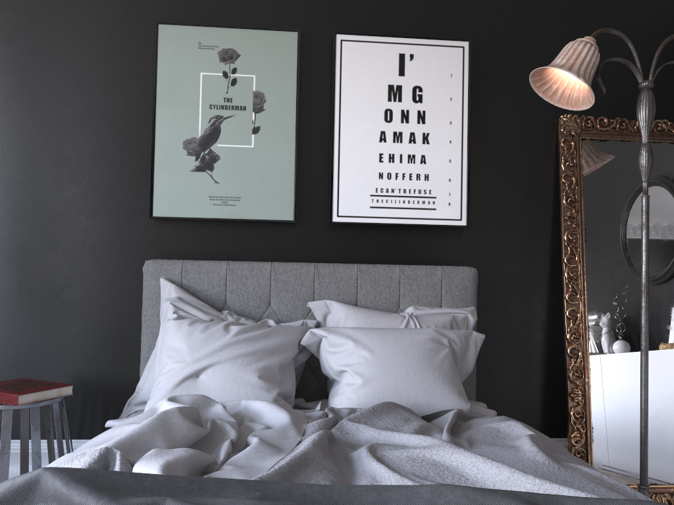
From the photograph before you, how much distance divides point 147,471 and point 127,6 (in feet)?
8.93

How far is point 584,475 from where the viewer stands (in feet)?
5.39

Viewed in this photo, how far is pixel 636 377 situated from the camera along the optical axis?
128 inches

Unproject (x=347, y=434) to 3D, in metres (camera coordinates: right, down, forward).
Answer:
(0.03, 0.56, 1.92)

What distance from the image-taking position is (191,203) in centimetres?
316

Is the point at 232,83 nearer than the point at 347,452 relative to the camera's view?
No

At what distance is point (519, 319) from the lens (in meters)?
3.35

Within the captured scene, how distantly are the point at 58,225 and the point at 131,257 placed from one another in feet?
1.37

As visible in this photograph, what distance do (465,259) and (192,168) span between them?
1605mm

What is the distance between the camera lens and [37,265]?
3131 mm

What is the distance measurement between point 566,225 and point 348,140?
1321 mm

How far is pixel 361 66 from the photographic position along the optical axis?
3261mm

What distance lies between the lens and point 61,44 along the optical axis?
10.4 feet

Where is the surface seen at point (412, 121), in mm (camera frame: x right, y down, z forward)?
(423, -803, 3277)

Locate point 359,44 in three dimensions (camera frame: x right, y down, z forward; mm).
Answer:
(123, -1230, 3262)

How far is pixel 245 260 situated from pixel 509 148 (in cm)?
164

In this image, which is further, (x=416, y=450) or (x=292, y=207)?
(x=292, y=207)

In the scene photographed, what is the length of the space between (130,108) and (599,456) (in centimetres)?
319

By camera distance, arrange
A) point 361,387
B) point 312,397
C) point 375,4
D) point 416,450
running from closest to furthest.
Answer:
1. point 416,450
2. point 361,387
3. point 312,397
4. point 375,4

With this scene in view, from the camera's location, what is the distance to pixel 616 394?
3.22 meters

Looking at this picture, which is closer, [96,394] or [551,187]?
[96,394]

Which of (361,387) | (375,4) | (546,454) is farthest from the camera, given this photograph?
(375,4)

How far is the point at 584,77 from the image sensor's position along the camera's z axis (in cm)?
261
